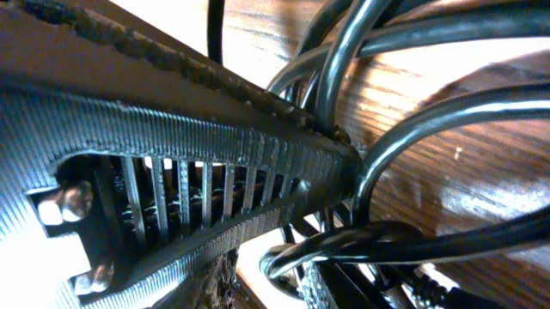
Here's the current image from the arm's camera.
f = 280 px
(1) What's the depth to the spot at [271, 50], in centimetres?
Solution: Seen from the camera, the spot at [271, 50] lies at a depth of 9.6 cm.
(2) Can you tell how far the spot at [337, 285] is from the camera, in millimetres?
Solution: From where the picture was taken, the spot at [337, 285] is about 64 mm away.
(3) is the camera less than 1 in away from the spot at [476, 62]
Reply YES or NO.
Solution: NO
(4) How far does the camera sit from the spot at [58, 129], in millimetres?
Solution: The spot at [58, 129] has a depth from the camera of 34 mm.
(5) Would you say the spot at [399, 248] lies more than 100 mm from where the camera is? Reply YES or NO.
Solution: NO
